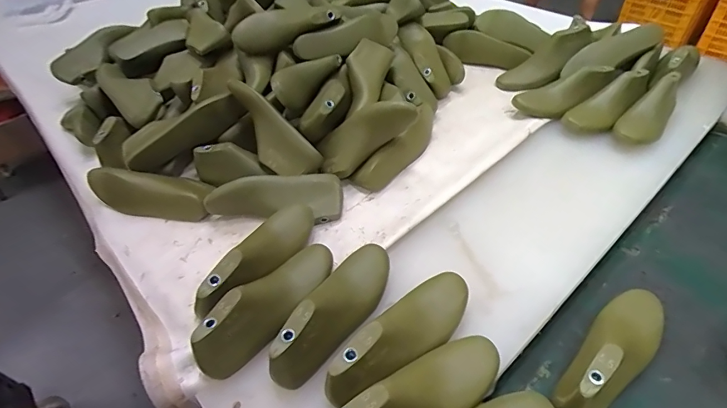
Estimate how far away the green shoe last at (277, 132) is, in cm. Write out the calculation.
Endpoints: (227, 82), (317, 170)
Physical size ≈ 22.6 cm
Size in the image = √((317 − 227)² + (170 − 82)²) = 126 px
Focal length ≈ 420 px
Depth = focal length × physical size / size in the image = 420 × 22.6 / 126 = 75.3 cm
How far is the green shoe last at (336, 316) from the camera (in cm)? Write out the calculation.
Endpoints: (386, 254), (270, 377)
Physical size ≈ 22.0 cm
Size in the image = √((386 − 270)² + (377 − 254)²) = 169 px
Depth = focal length × physical size / size in the image = 420 × 22.0 / 169 = 54.7 cm
